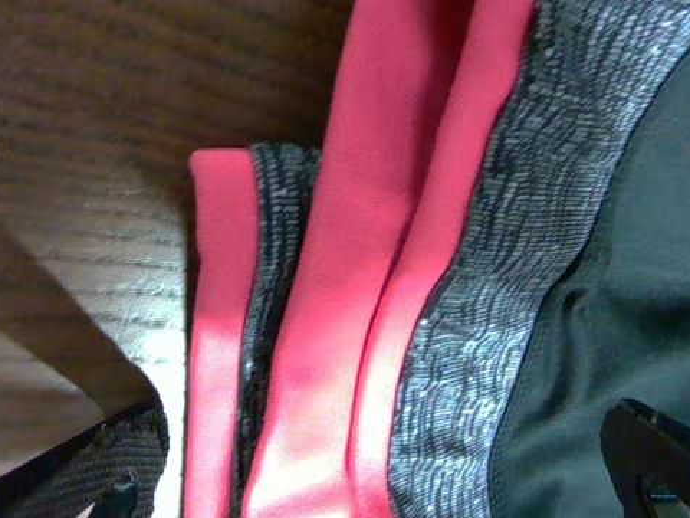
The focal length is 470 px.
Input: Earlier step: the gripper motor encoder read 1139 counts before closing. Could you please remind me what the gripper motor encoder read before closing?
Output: 1139 counts
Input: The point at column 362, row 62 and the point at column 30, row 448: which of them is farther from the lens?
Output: point at column 30, row 448
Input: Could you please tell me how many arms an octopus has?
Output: Eight arms
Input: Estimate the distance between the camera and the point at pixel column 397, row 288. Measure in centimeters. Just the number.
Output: 8.0
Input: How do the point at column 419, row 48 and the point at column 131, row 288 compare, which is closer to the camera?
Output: point at column 419, row 48
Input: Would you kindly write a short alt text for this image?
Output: Folded dark cloth with pinkish-red bands between two gripper tips.
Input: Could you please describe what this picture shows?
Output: A close-up of folded dark fabric with pinkish-red bands and a grey knit strip, lying on a dark wood-grain surface, with dark gripper tips at the lower edges.
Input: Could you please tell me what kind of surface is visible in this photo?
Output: A dark brown wood-grain surface
